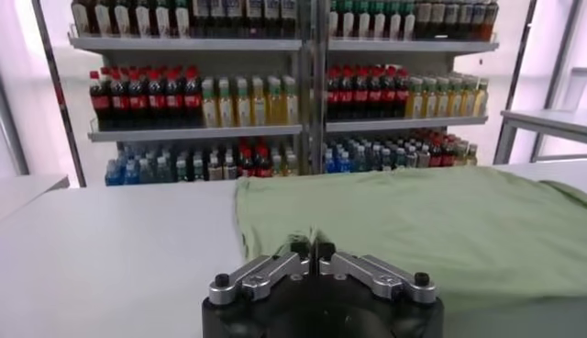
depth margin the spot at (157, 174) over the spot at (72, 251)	0.98m.
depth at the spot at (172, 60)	1.50m.
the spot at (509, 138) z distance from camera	1.41m.
